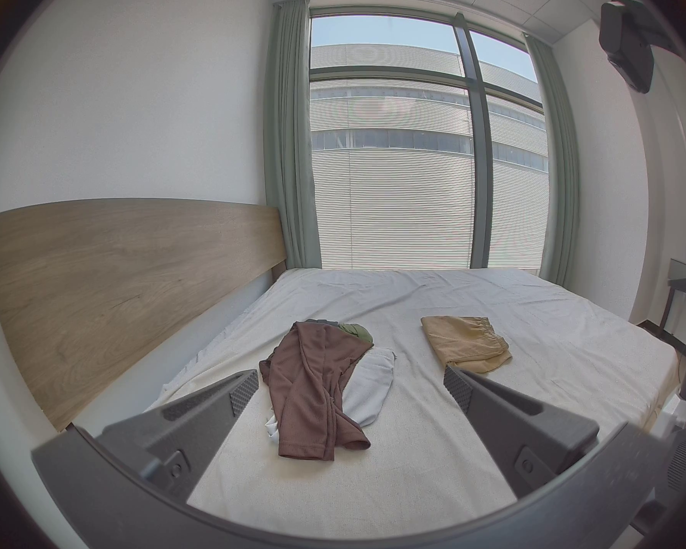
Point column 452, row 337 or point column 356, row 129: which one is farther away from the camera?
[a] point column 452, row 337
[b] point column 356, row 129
[b]
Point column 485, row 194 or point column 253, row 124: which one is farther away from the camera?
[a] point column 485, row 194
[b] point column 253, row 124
[a]
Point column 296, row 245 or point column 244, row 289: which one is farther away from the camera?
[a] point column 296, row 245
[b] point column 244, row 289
[a]
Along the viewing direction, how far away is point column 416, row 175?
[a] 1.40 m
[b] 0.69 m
[a]
